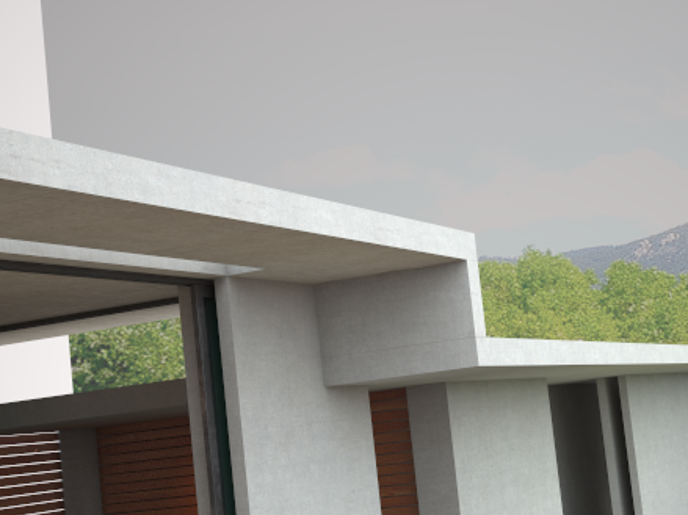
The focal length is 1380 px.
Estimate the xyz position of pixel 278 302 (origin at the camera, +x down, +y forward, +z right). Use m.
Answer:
(0.39, 11.90, -0.55)

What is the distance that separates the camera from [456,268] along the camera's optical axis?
11874 millimetres

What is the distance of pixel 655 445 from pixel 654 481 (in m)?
0.67

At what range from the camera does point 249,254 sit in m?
10.2

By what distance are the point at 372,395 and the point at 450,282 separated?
3880 millimetres

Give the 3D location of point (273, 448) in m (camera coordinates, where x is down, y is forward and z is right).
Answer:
(1.57, 11.47, -0.57)

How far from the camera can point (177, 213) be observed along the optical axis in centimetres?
817

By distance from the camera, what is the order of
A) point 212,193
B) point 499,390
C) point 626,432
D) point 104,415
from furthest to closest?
point 626,432
point 499,390
point 104,415
point 212,193

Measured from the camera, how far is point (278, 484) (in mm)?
11446

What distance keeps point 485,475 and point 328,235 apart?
6.55 metres

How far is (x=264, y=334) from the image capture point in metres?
11.6

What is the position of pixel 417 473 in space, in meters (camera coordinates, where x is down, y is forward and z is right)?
(2.33, 14.90, 0.80)

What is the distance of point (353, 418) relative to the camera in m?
12.8

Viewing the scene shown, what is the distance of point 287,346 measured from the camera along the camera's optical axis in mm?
11927

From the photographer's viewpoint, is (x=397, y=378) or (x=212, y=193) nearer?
(x=212, y=193)

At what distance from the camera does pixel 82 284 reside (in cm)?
1086

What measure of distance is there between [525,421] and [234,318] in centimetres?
655

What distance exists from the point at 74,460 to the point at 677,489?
1070 cm

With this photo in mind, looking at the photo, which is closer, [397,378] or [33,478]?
[397,378]

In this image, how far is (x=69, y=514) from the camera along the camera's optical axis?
55.5 feet

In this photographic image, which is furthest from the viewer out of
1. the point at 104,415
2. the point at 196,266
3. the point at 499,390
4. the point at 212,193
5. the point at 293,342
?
the point at 499,390

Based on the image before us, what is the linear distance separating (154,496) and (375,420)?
122 inches

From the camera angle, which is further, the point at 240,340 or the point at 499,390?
the point at 499,390
